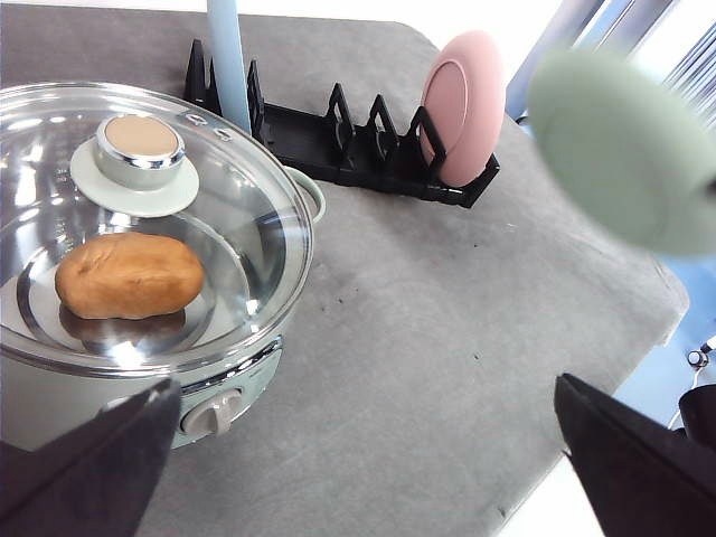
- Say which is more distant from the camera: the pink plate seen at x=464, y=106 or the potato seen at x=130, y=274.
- the pink plate
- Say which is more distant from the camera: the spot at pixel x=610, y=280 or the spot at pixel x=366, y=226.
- the spot at pixel x=610, y=280
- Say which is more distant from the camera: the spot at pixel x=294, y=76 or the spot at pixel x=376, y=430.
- the spot at pixel x=294, y=76
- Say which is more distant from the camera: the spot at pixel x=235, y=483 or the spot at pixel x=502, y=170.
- the spot at pixel x=502, y=170
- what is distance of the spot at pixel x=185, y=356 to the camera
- 28.1 cm
